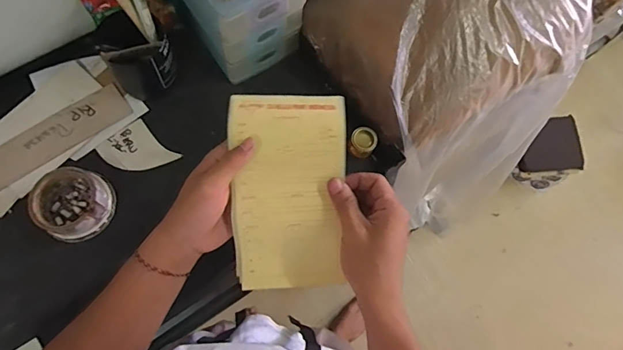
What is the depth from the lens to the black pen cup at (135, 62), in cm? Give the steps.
Opposite edges: (116, 82), (170, 42)
Real size across the line of sight: about 9.9 cm
Size in pixels = sqrt((170 - 116)^2 + (82 - 42)^2) = 67 px
Focal length: about 420 px
Depth = focal length * real size / size in pixels = 420 * 9.9 / 67 = 62.1 cm
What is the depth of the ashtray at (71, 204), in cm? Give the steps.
Opposite edges: (27, 203), (116, 203)
Real size across the line of sight: about 12.7 cm
Size in pixels = 116 - 27 = 89 px
Depth = focal length * real size / size in pixels = 420 * 12.7 / 89 = 59.9 cm
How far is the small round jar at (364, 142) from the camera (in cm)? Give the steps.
Opposite edges: (363, 126), (363, 158)
Real size across the line of sight: about 5.0 cm
Size in pixels = 158 - 126 = 32 px
Depth = focal length * real size / size in pixels = 420 * 5.0 / 32 = 65.6 cm
